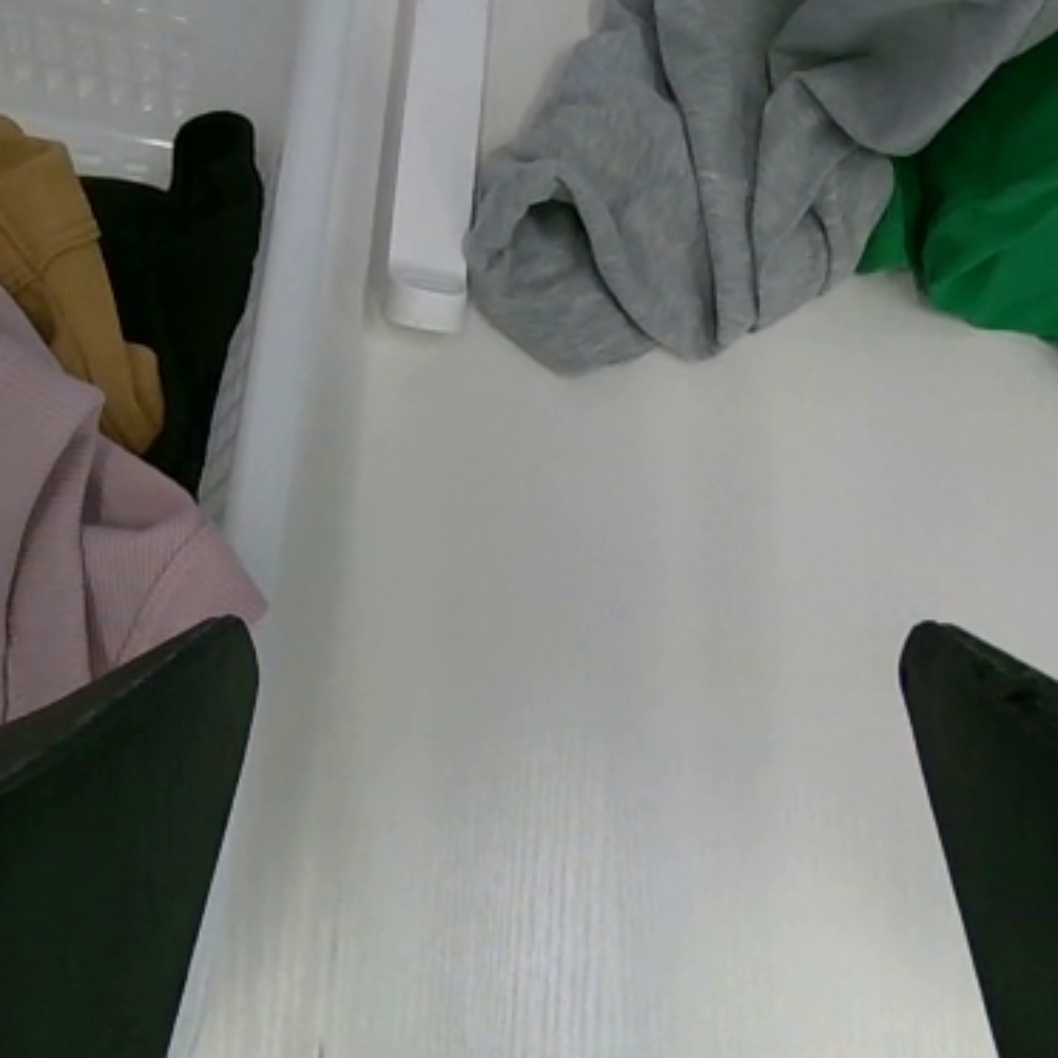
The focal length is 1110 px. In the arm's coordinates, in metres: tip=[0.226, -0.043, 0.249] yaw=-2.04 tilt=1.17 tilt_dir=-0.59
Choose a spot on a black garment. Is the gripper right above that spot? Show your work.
Black garment: at (177, 246)
Where the gripper would land: (394, 749)
Gap right in the image ~ -0.077 m
Gap up in the image ~ 0.130 m
Image right, in the arm's axes = (cos(yaw), sin(yaw)) = (cos(-2.04), sin(-2.04)) = (-0.452, -0.892)
Image up, in the arm's axes = (-sin(yaw), cos(yaw)) = (0.892, -0.452)
Move = gap right * image right + gap up * image up = -0.077 * (-0.452, -0.892) + 0.130 * (0.892, -0.452) = (0.151, 0.010) m
Goal = tip + move = (0.226, -0.043) + (0.151, 0.010) = (0.377, -0.033) m
Distance to move = sqrt(0.151**2 + 0.010**2) = 0.151 m
Lined up (within 0.02 m)? 0.151 >= 0.02, so no
